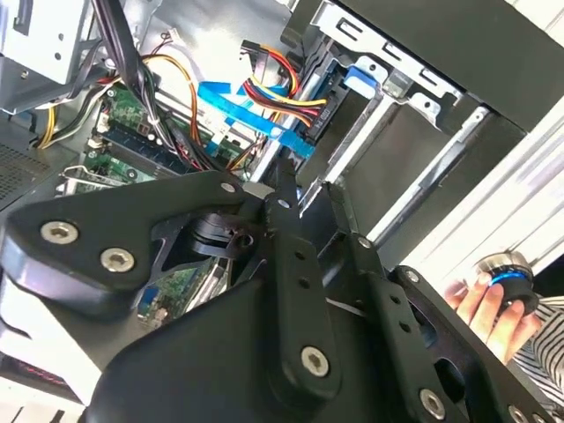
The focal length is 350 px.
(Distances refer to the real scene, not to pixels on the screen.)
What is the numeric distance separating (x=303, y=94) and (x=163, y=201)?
0.130m

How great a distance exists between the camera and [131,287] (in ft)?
0.211

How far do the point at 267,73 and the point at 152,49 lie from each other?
0.106 m

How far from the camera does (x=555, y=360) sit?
0.639m

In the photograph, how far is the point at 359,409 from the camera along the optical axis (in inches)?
2.58

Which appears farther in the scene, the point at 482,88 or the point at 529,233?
the point at 529,233

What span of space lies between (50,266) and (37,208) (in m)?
0.016

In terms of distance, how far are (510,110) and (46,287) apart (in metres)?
0.197

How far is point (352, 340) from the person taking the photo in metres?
0.082

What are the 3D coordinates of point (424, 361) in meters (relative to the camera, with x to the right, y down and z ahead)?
(0.031, 0.033, 0.075)

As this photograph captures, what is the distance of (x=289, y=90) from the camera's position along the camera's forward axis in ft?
0.822

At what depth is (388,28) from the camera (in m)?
0.153

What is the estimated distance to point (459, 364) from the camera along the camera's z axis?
0.305 feet

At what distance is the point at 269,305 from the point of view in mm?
77

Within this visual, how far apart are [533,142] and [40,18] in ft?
1.380

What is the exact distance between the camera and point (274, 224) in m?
0.105

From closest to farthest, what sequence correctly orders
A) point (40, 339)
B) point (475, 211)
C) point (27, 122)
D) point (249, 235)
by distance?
point (40, 339) < point (249, 235) < point (27, 122) < point (475, 211)

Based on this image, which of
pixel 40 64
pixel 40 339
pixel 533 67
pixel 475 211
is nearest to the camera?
pixel 40 339

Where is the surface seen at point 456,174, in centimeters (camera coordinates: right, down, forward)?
(9.5, -1.9, 18.6)

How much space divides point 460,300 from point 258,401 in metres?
0.438

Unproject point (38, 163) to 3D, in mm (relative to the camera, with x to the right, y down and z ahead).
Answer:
(-232, -45, 331)

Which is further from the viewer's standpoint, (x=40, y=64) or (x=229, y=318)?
(x=40, y=64)
